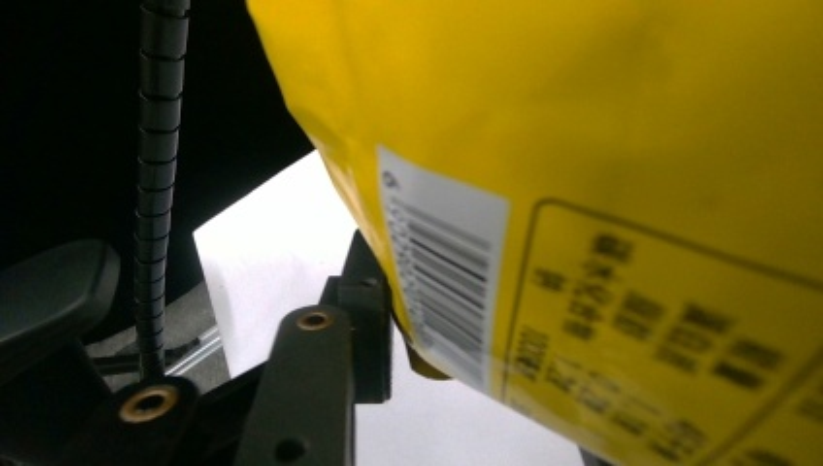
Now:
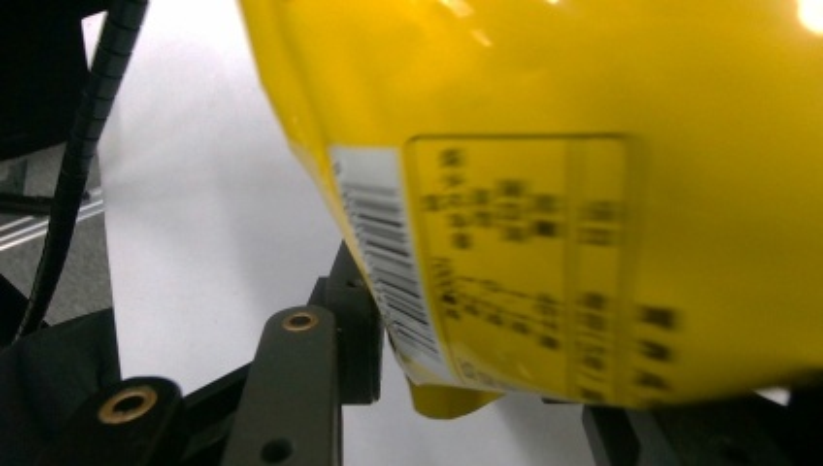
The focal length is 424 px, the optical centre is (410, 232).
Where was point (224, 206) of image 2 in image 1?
hidden
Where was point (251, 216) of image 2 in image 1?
hidden
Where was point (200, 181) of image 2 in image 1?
hidden
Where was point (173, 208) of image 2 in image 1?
hidden
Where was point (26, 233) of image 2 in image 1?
hidden
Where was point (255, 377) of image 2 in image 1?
on the gripper
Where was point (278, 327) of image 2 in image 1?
on the gripper
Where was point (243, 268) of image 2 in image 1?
hidden
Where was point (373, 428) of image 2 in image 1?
out of view
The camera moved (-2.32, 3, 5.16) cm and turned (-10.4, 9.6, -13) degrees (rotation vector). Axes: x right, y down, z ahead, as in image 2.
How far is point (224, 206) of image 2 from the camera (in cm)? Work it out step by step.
In image 1: hidden, so can't triangulate
Depth by eye ≈ 19.4 cm
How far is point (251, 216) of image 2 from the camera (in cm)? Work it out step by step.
In image 1: hidden, so can't triangulate
Depth by eye ≈ 18.9 cm
